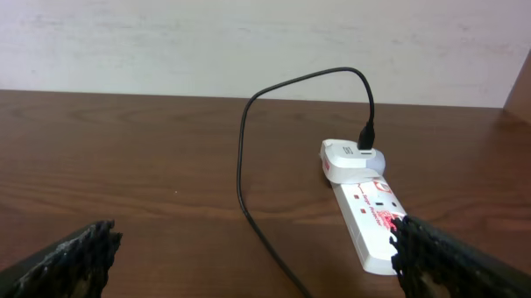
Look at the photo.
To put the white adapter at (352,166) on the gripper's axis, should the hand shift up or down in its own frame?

Down.

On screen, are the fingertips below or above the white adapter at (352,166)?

Below.

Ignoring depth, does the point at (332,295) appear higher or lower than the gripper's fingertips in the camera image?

Lower.

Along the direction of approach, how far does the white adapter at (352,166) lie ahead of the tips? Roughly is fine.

22 cm.

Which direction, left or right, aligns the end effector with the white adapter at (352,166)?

Right.

